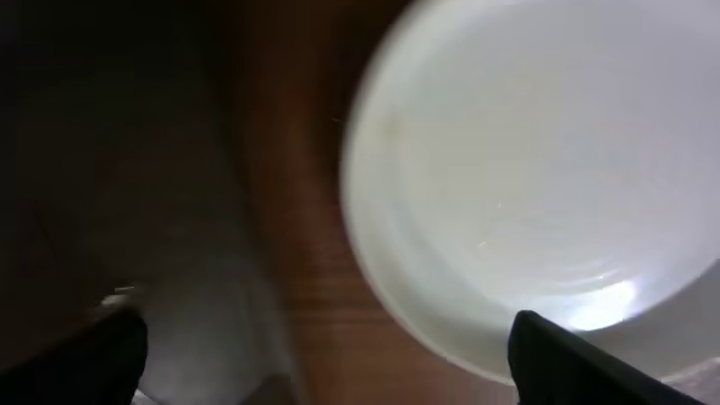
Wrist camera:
The gap between the jaw tips and the white plate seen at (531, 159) is about 12.9 centimeters.
